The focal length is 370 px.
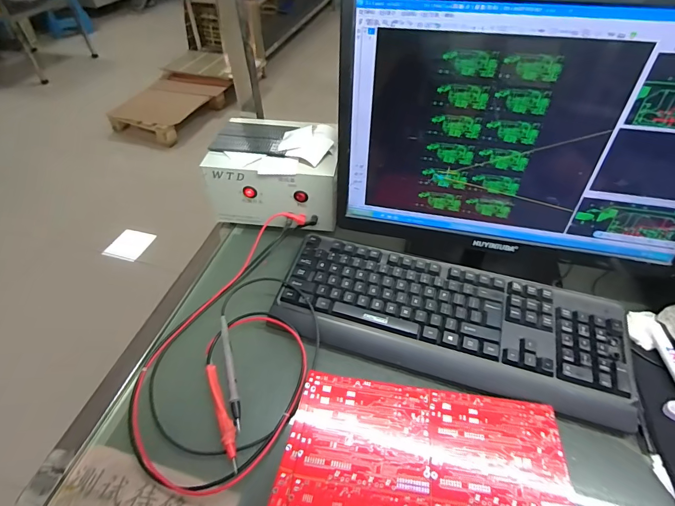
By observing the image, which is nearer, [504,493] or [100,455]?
[504,493]

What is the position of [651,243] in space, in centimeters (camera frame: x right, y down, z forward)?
(38.2, -1.1, 44.7)

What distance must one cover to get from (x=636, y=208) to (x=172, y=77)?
2468 mm

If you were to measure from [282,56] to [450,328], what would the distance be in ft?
8.535

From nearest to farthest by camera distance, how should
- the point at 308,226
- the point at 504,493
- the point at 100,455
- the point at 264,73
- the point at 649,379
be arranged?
the point at 504,493, the point at 100,455, the point at 649,379, the point at 308,226, the point at 264,73

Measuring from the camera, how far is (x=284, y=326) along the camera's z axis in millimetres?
469

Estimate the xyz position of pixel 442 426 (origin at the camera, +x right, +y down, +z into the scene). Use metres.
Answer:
(0.110, 0.182, 0.385)

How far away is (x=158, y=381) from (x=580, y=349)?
0.505 metres

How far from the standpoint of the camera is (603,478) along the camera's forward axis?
1.229ft

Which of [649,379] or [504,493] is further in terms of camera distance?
[649,379]

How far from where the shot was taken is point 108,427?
40.8 centimetres

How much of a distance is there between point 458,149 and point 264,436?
1.290 ft

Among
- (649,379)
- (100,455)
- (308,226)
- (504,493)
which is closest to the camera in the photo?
(504,493)

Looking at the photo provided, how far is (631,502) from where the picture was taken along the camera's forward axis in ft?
1.181

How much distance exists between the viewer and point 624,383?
41.2 cm

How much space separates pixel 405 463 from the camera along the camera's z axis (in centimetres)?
36.1

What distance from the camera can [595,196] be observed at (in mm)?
429

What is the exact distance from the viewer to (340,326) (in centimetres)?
46.1

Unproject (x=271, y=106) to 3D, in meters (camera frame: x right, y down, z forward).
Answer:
(-0.488, -1.078, 2.703)

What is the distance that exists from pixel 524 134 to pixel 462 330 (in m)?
0.237

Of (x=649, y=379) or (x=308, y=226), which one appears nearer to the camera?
(x=649, y=379)

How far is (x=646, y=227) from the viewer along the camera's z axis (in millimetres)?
438

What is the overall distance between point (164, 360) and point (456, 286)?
386 mm
